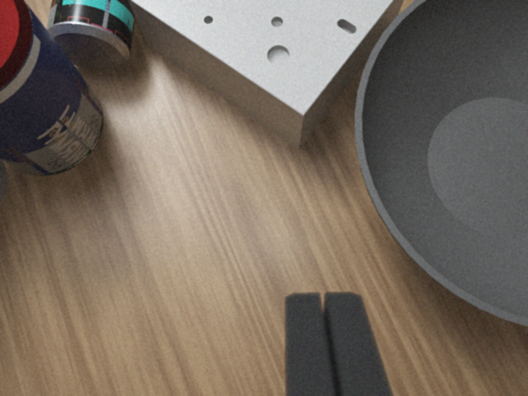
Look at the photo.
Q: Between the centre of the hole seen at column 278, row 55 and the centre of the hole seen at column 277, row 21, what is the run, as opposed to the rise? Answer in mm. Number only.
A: 22
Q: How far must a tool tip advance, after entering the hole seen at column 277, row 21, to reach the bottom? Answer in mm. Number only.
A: 4
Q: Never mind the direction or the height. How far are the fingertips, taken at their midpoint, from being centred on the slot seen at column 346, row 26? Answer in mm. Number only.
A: 171
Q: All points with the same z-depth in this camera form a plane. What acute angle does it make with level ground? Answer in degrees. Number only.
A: 15
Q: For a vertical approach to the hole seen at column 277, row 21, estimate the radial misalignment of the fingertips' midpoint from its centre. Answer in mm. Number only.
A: 171
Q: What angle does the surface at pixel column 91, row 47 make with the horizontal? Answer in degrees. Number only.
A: 90
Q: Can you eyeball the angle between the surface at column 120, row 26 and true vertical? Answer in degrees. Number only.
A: 27
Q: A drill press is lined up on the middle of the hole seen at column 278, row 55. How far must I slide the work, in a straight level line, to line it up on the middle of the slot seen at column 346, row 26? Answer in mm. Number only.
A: 45
